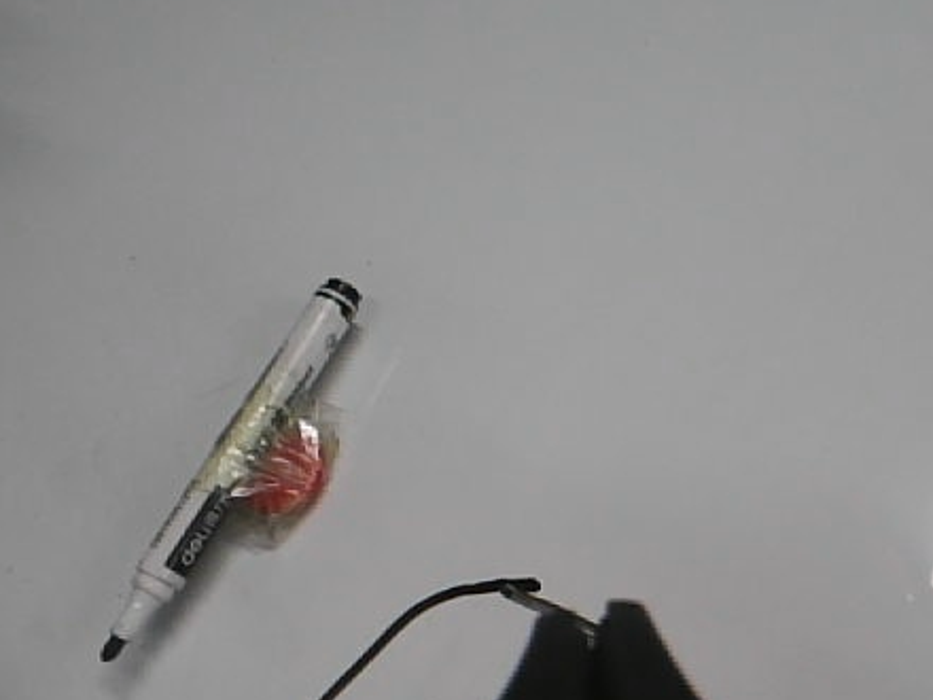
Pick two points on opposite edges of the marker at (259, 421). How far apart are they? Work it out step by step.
Actual span: about 13.6 cm
Endpoints: (104, 660), (348, 285)
Span in pixels = sqrt((348 - 104)^2 + (660 - 285)^2) = 447 px
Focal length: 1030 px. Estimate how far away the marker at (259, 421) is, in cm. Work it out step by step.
Distance = focal length * actual span / span in pixels = 1030 * 13.6 / 447 = 31.3 cm
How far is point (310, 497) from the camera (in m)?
0.33
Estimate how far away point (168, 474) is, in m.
0.35
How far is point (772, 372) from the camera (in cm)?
31.4
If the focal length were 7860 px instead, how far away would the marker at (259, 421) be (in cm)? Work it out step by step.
Distance = focal length * actual span / span in pixels = 7860 * 13.6 / 447 = 239.1 cm
